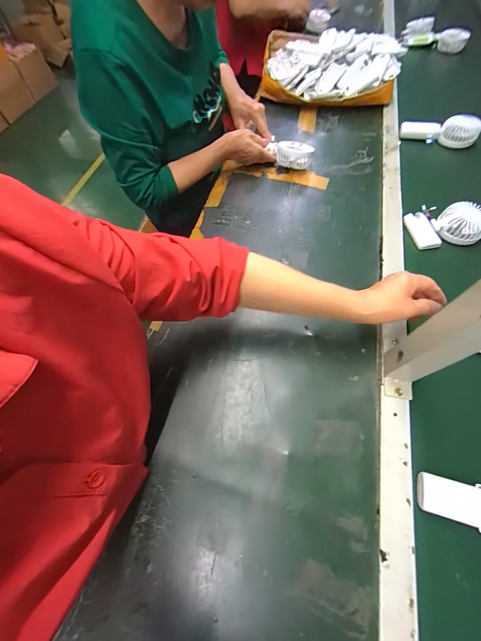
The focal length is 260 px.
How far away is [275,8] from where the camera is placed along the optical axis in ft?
3.117

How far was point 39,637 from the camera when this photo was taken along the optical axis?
17.3 centimetres

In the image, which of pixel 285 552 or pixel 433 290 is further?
pixel 433 290

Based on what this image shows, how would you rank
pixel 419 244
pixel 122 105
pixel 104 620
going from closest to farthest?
1. pixel 104 620
2. pixel 122 105
3. pixel 419 244

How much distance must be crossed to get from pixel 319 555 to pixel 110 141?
741mm

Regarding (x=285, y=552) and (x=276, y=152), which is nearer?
(x=285, y=552)

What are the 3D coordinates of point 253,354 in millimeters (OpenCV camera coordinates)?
(22, 58, 438)

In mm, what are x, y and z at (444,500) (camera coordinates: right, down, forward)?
(261, 231, 325)

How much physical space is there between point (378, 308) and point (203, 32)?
24.80 inches

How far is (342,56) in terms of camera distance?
732 mm

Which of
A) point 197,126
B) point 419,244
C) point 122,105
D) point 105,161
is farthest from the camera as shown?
point 105,161

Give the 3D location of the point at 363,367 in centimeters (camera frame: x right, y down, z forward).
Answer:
(20.3, 7.7, 42.0)

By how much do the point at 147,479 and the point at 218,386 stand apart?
15.7cm

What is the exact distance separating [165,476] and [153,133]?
2.037 feet

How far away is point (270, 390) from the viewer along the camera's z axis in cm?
40.9

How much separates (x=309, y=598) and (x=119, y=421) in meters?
0.297

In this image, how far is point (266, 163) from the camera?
2.172 feet

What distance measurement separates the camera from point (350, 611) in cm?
28.6

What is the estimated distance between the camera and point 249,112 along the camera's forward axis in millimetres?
617

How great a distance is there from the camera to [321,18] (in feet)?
3.253

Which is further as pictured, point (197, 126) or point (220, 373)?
point (197, 126)

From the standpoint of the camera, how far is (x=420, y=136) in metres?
0.688

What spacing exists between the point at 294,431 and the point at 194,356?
198mm
